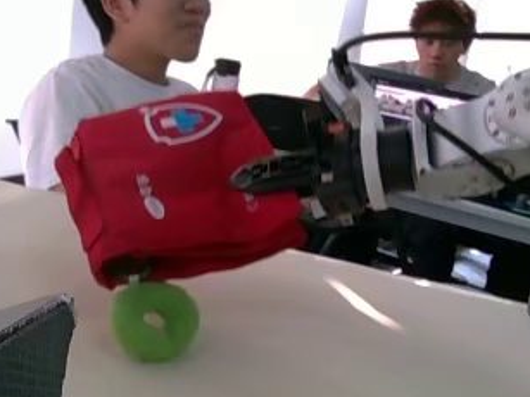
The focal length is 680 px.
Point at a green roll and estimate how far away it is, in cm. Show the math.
Location: (154, 320)
Opposite edges: (111, 321), (197, 321)
Size in the image = 197 - 111 = 86 px
Physical size: about 5.7 cm
Depth = focal length * physical size / size in the image = 680 * 5.7 / 86 = 45.1 cm
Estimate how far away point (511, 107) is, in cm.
43.8
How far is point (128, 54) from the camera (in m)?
1.059
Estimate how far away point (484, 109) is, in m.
0.458
